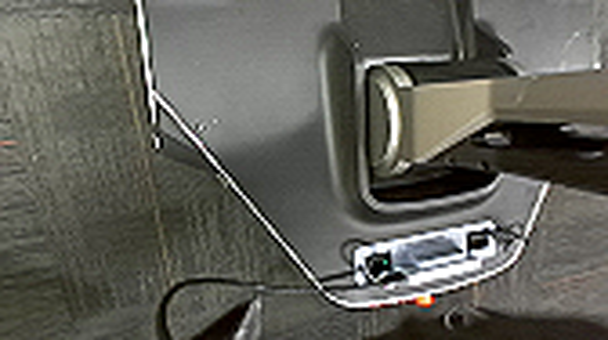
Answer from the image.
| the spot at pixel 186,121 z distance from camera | 36 centimetres. |
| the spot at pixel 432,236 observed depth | 44 centimetres. |
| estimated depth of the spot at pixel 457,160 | 29 centimetres. |
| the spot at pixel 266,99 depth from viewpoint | 37 centimetres. |
